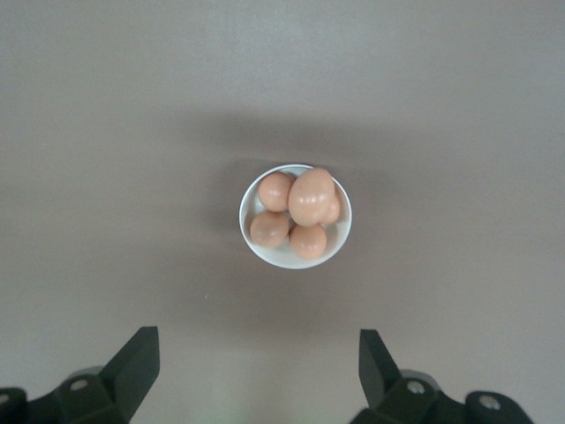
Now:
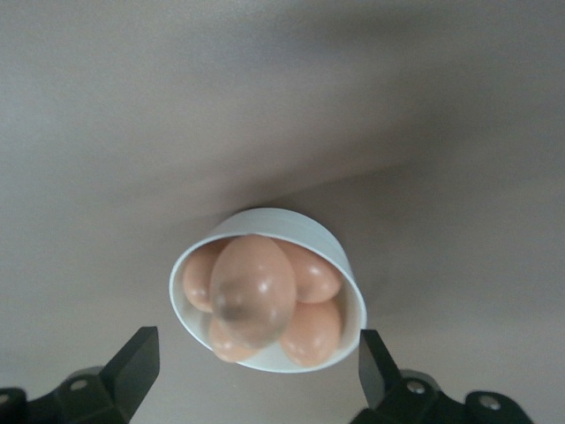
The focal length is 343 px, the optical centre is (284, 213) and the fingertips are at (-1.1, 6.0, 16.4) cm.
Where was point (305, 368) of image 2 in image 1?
[300, 263]
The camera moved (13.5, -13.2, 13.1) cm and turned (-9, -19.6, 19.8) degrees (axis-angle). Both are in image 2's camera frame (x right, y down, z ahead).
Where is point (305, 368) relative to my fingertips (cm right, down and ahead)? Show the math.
Same point in image 1: (300, 263)
Lens distortion: small
With the camera's turn undone = (300, 263) rotated by (9, 19.6, -19.8) degrees = (430, 181)
Parallax in y = 181 - 368 = -187 px
Pixels from centre = 181 - 213 = -32 px
Depth = (focal length · move down - pixels from centre · move ahead) / parallax = (343 · (-13.2) - (-32) · 13.1) / (-187) = (-4527.6 - (-419.2)) / (-187) = -4108.4 / (-187) = 22.0 cm
Right of the camera = (x - centre x) · depth / focal length = (305 - 284) · 22.0 / 343 = 1.3 cm
Down from the camera = (y - centre y) · depth / focal length = (368 - 213) · 22.0 / 343 = 9.9 cm
Offset = (right, down, depth) - fingertips = (1.3, 9.9, 22.0) - (-1.1, 6.0, 16.4) = (2.4, 3.9, 5.6) cm
If I closed now, would that point be between the fingertips? no
